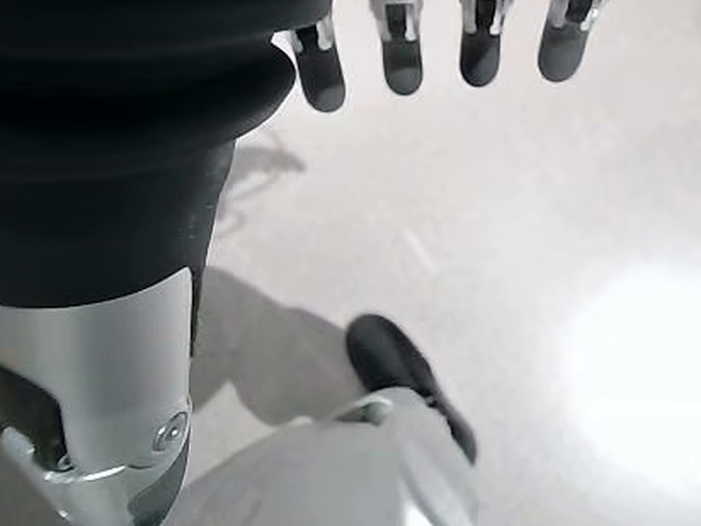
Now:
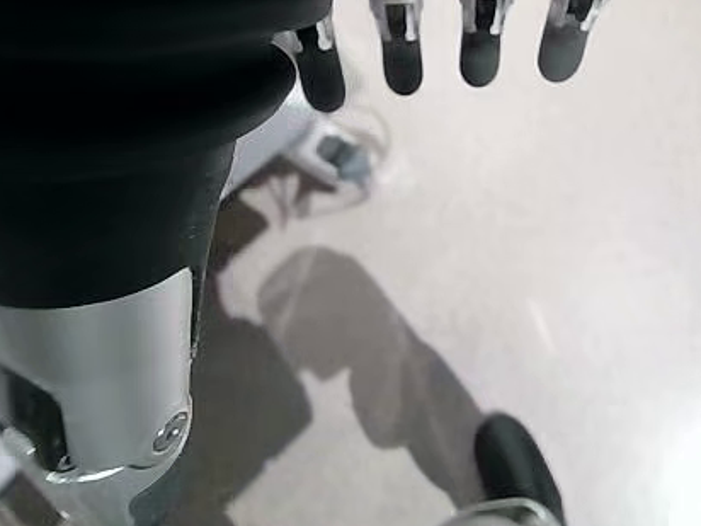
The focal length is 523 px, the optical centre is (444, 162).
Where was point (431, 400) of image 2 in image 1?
[306, 332]
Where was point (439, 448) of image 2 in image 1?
[323, 372]
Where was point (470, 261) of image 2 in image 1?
[314, 195]
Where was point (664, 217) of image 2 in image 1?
[476, 109]
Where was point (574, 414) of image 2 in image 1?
[435, 300]
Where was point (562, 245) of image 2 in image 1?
[395, 158]
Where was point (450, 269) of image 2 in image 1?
[296, 208]
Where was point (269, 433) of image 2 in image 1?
hidden
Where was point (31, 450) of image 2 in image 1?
on the gripper
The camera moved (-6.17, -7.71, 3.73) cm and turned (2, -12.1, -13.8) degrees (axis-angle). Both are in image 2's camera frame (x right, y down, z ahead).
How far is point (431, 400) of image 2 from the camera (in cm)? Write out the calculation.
Match in image 1: (306, 332)
Lens distortion: small
With the camera's turn undone = (306, 332) rotated by (-2, 12.1, 13.8) degrees = (380, 321)
Shift in y = 321 − 400 = -79 px
Pixels from centre = 321 − 162 = 159 px
Depth = (focal length × move down − pixels from centre × move ahead) ÷ shift = (523 × (-7.71) − 159 × 3.73) ÷ (-79) = (-4032.33 − 593.07) ÷ (-79) = -4625.4 ÷ (-79) = 58.5 cm
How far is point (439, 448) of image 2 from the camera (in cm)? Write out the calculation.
Match in image 1: (323, 372)
Lens distortion: small
With the camera's turn undone = (323, 372) rotated by (-2, 12.1, 13.8) degrees = (386, 364)
Shift in y = 364 − 448 = -84 px
Pixels from centre = 364 − 162 = 202 px
Depth = (focal length × move down − pixels from centre × move ahead) ÷ shift = (523 × (-7.71) − 202 × 3.73) ÷ (-84) = (-4032.33 − 753.46) ÷ (-84) = -4785.79 ÷ (-84) = 57.0 cm
